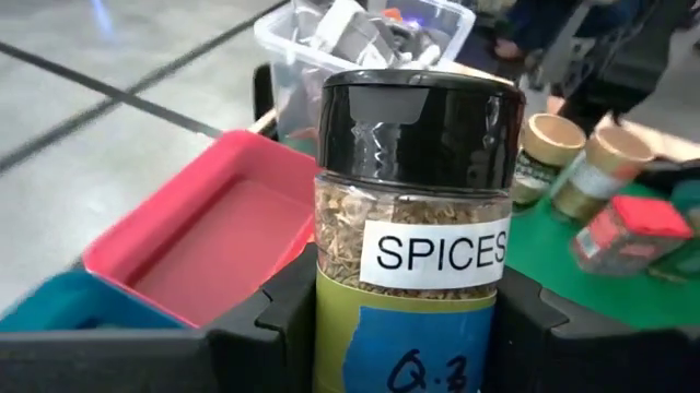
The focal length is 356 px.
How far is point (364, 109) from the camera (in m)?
0.067
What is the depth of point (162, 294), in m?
0.307
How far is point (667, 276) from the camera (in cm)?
39.4
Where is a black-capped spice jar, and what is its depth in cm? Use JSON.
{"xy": [414, 218], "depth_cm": 6.5}
